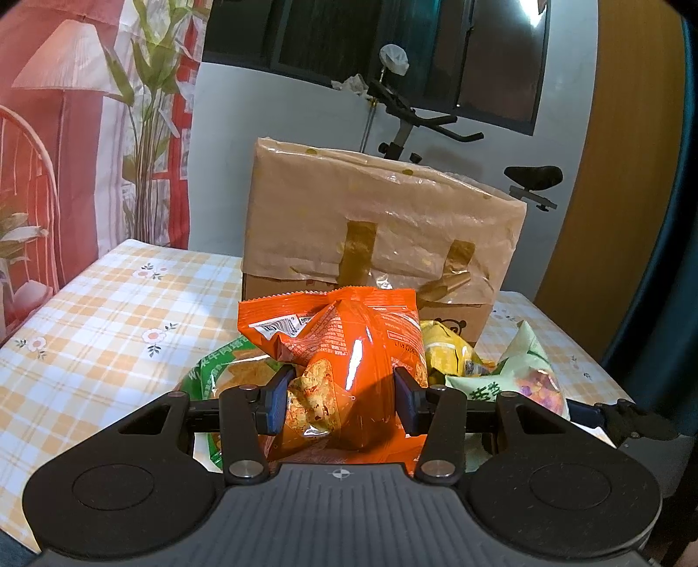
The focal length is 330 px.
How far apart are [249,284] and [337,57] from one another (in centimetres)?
173.5

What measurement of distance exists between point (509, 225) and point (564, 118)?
1.285m

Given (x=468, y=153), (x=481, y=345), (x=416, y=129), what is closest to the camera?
(x=481, y=345)

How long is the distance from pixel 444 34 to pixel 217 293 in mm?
1975

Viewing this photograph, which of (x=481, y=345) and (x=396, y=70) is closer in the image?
(x=481, y=345)

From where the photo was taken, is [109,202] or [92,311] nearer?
[92,311]

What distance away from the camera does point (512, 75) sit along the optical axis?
3.900 ft

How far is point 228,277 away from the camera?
0.506 m

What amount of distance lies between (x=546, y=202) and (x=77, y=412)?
136.1cm

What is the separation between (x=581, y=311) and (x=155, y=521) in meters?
1.000

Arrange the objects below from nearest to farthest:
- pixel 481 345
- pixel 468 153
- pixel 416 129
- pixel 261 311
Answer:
1. pixel 261 311
2. pixel 481 345
3. pixel 468 153
4. pixel 416 129

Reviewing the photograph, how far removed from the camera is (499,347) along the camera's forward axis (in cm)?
45.6

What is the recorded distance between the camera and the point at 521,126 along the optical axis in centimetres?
122.4

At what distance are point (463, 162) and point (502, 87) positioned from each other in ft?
1.609

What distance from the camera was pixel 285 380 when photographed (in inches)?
4.97

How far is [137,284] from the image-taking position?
43.1cm

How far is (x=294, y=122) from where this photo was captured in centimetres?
133.8

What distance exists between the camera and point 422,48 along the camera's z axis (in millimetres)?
1527

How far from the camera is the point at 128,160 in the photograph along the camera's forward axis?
533mm

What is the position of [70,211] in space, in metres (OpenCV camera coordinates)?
(-0.464, -0.145, 0.400)

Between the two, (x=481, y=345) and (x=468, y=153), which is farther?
(x=468, y=153)

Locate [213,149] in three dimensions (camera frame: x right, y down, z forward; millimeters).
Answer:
(-496, -565, 1093)

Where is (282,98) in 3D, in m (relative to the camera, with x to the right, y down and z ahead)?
(-0.264, -0.869, 1.227)
